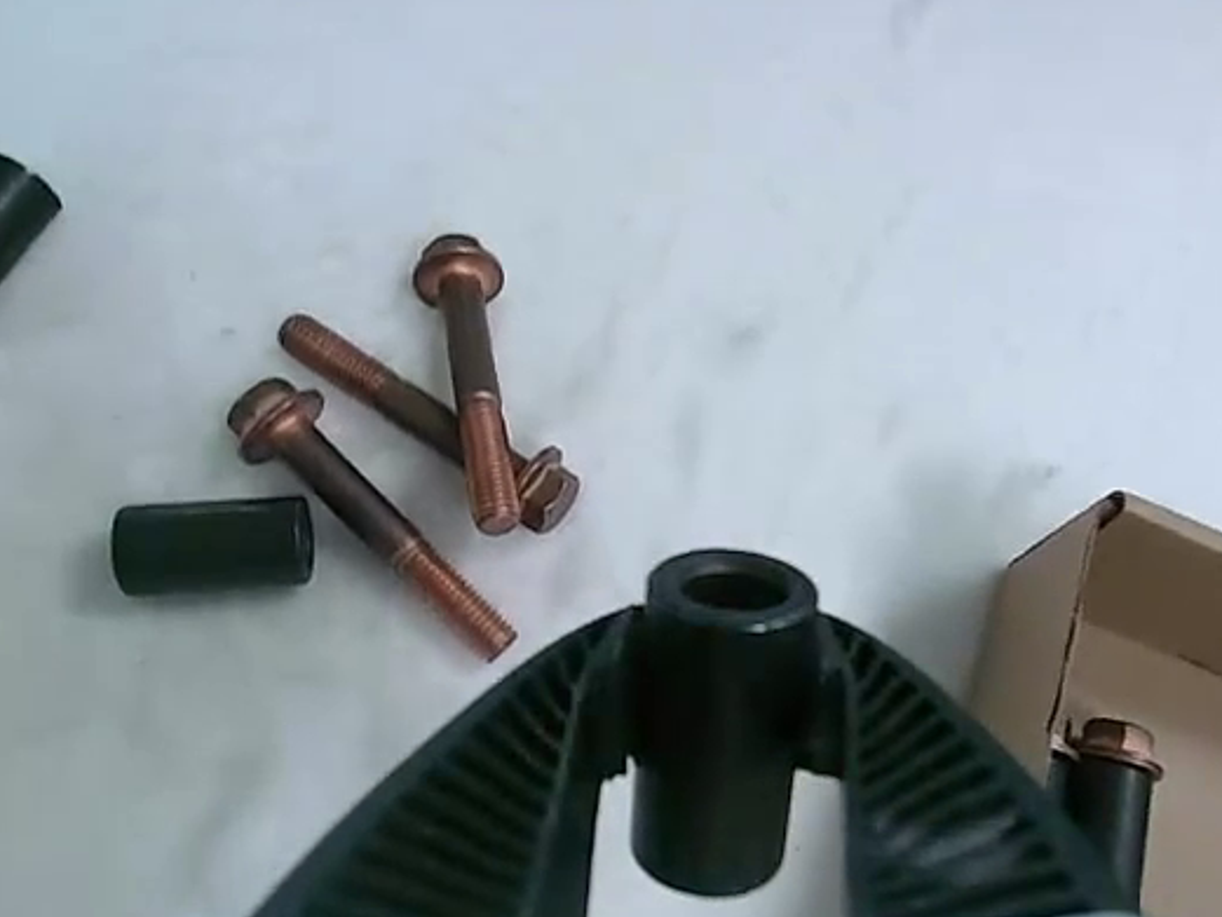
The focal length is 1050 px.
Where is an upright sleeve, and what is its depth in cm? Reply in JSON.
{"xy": [723, 742], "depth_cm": 12.1}
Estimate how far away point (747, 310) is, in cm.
27.9
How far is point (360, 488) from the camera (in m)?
0.22
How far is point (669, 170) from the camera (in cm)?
28.9
